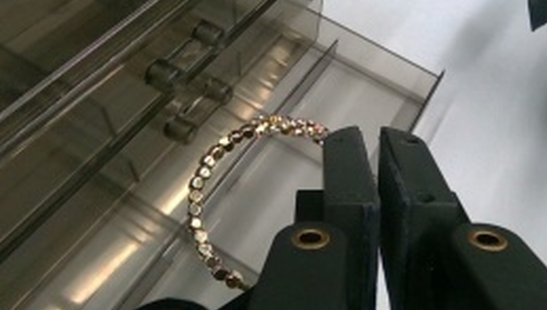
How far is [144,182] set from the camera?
24.0 centimetres

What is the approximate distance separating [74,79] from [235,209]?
0.374 feet

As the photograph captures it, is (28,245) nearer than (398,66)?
Yes

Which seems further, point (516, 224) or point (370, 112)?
point (370, 112)

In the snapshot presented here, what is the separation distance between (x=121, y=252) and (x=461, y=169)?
18.2cm

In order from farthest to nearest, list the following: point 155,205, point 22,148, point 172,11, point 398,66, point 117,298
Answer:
point 398,66
point 155,205
point 117,298
point 172,11
point 22,148

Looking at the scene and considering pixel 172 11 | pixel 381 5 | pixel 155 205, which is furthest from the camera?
pixel 381 5

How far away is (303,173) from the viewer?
24.8 cm

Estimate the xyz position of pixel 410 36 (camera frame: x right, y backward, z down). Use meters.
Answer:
(0.095, -0.304, -0.082)

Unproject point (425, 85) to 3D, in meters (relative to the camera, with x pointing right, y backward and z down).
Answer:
(0.091, -0.265, -0.042)

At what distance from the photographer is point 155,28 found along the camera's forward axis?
6.12 inches

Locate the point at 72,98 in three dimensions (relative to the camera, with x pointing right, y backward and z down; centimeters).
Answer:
(-5.8, -14.0, -1.7)

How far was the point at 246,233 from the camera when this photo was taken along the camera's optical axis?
230 mm

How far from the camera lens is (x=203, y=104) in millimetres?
203

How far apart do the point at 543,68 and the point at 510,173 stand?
0.318ft

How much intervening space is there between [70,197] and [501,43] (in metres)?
0.284

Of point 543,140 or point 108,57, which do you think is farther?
point 543,140

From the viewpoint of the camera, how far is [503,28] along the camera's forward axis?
313 mm

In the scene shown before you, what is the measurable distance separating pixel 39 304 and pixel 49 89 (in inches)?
3.74

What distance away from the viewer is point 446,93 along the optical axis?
28.0 cm

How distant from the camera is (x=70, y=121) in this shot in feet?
0.481

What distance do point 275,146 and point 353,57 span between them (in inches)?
3.18

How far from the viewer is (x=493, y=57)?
0.975 ft
